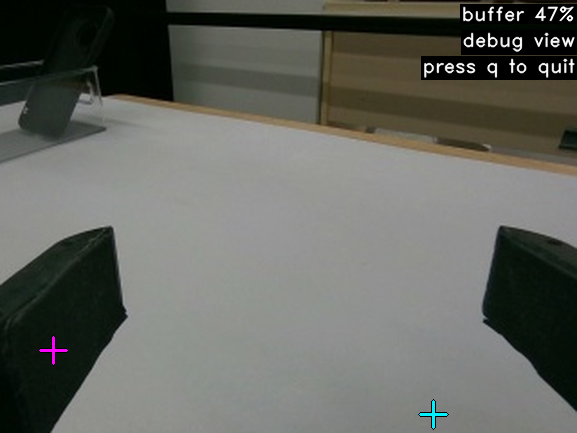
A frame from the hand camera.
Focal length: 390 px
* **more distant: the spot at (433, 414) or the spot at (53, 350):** the spot at (433, 414)
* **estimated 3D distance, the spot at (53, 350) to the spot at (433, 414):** 143 mm
